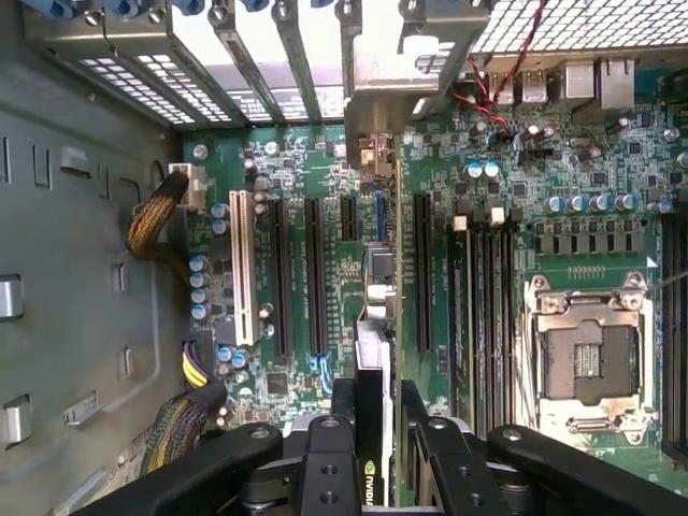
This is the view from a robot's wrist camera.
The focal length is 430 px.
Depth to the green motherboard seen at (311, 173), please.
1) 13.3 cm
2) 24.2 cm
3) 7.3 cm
2
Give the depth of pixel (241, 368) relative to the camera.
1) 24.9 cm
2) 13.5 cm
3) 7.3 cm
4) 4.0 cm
1
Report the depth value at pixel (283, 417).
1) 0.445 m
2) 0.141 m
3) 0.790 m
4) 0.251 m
4
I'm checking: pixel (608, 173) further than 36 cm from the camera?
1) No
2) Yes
1
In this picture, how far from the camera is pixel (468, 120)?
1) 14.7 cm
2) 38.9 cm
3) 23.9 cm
3
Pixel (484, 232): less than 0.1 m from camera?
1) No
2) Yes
1
